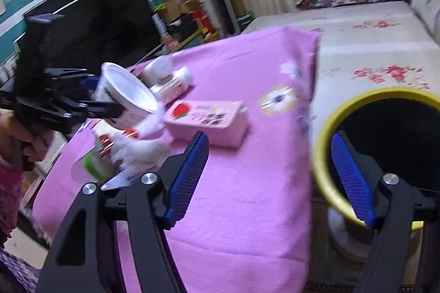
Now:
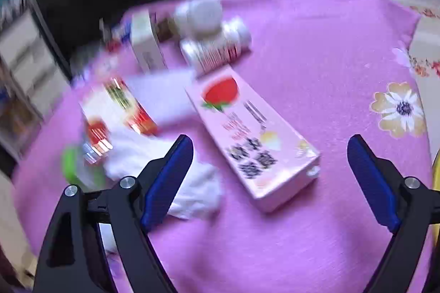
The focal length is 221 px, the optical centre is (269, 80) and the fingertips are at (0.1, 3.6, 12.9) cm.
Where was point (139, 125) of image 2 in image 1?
[129, 134]
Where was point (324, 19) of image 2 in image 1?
[241, 56]
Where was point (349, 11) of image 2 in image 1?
[259, 46]
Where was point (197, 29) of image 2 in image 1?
[158, 77]
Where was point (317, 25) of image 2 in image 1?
[236, 61]
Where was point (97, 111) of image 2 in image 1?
[103, 130]
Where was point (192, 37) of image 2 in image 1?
[156, 82]
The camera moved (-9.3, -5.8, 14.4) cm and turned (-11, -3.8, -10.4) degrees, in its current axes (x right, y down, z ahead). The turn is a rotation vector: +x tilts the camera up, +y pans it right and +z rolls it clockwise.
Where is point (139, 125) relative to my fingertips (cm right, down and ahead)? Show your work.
Same point in image 1: (129, 134)
Lens distortion: large, but it has little effect on this depth
Corrected for the turn = (129, 134) rotated by (11, 3.8, 10.4) degrees = (148, 66)
Disparity in y = 66 - 125 = -59 px
Pixels from centre = 66 - 80 = -14 px
Depth = (focal length * move down - pixels from centre * move ahead) / disparity = (221 * (-5.8) - (-14) * 14.4) / (-59) = (-1281.8 - (-201.6)) / (-59) = -1080.2 / (-59) = 18.3 cm
Right of the camera ~ -12.6 cm
Down from the camera ~ 4.3 cm
From the fingertips = (right, down, depth) - fingertips = (-12.6, 4.3, 18.3) - (0.1, 3.6, 12.9) = (-12.7, 0.7, 5.4) cm
Between the fingers? no
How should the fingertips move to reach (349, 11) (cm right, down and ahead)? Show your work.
Same point in image 1: (259, 46)
Lens distortion: too large to triangulate
Estimated depth ~ 31.0 cm
Right of the camera ~ 12.2 cm
Down from the camera ~ -10.5 cm
From the fingertips = (right, down, depth) - fingertips = (12.2, -10.5, 31.0) - (0.1, 3.6, 12.9) = (12.1, -14.1, 18.1) cm
Between the fingers? no
